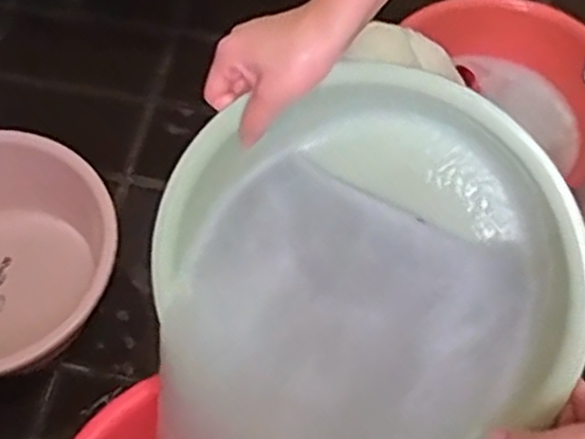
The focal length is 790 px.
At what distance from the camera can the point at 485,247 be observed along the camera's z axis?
0.633m

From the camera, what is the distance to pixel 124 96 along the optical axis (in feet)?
4.691

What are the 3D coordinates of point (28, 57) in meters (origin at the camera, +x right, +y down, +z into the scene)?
(-0.458, -0.281, 1.340)

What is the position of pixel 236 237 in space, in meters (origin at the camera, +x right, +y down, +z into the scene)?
(-0.046, 0.014, 0.633)

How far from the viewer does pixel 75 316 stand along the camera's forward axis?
95.0 centimetres

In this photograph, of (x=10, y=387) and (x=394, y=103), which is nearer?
(x=394, y=103)

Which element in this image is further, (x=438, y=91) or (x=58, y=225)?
(x=58, y=225)

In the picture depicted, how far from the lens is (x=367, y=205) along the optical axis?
2.176 feet

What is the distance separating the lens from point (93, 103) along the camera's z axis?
1.400 m

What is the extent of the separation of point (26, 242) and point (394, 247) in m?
0.681

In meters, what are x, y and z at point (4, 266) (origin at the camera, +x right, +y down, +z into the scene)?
(-0.419, 0.068, 1.124)

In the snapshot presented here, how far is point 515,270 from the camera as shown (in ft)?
2.032

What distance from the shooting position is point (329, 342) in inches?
23.54

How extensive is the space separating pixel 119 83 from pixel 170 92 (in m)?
0.171

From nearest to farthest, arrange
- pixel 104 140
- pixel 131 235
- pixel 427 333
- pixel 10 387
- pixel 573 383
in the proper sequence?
pixel 573 383, pixel 427 333, pixel 10 387, pixel 131 235, pixel 104 140

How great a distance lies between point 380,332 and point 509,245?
123mm

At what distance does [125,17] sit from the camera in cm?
142.7

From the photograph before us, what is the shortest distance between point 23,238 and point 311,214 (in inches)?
24.98

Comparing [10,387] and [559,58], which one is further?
[559,58]

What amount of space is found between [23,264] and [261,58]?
0.720 metres

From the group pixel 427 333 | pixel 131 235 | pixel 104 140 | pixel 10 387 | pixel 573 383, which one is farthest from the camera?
pixel 104 140

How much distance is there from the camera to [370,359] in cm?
59.4

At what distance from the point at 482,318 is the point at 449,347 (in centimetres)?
3.7
